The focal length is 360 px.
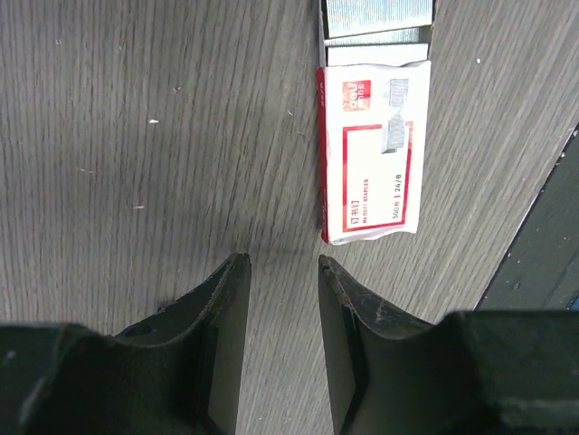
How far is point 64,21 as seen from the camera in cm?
11.1

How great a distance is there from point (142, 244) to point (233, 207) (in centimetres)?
4.1

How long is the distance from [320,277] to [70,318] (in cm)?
11.4

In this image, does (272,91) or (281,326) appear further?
(281,326)

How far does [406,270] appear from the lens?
0.566 feet

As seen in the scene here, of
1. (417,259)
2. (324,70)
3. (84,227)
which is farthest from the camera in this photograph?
(417,259)

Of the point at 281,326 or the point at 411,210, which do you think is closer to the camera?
the point at 411,210

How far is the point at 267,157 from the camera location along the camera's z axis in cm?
13.9

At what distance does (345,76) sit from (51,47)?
0.316ft

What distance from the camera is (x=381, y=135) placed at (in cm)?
12.9

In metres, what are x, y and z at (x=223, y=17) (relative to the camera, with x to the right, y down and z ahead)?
(-0.022, -0.067, 0.117)

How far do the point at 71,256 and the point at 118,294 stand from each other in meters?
0.025

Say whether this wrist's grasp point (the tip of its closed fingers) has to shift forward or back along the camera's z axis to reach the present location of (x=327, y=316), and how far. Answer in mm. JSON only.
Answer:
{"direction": "back", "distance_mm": 36}

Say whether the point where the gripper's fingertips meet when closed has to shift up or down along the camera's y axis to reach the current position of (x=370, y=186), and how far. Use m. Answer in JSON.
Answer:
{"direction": "up", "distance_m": 0.031}

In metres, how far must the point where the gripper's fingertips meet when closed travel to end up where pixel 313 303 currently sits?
0.036

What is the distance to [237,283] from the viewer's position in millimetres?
112

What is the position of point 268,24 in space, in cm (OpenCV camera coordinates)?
(-0.8, -6.6, 12.0)

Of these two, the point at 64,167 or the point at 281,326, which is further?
the point at 281,326

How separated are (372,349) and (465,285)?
5.71 inches

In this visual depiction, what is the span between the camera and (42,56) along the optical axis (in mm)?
115

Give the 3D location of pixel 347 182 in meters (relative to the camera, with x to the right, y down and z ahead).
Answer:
(0.022, -0.014, 0.135)

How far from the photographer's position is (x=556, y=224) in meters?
0.174

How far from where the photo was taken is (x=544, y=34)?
5.29 inches

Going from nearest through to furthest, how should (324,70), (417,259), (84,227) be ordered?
1. (324,70)
2. (84,227)
3. (417,259)

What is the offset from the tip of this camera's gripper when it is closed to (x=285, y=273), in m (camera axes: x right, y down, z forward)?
(0.001, 0.006, 0.014)

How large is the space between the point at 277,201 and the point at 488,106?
3.73 inches

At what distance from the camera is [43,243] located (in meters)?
0.141
